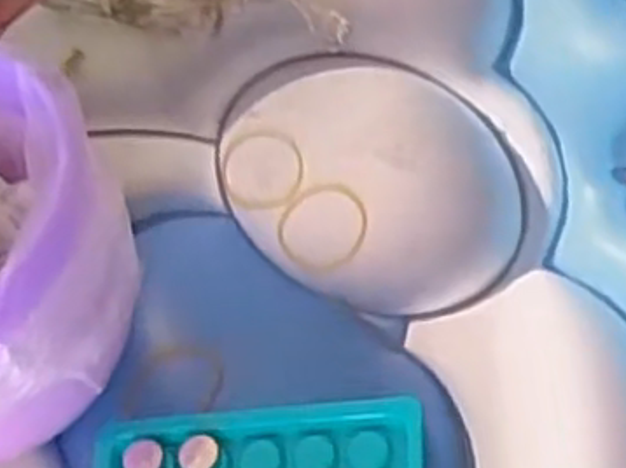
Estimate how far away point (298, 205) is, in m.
0.35
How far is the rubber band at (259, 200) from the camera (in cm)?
37.0
